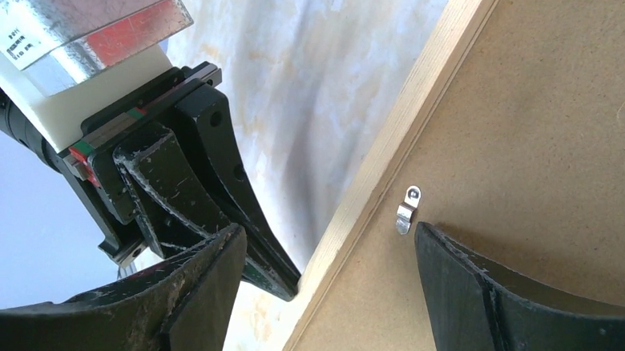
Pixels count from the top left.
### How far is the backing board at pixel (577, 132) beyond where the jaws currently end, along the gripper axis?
0.009 meters.

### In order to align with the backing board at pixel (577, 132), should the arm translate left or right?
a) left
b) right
b

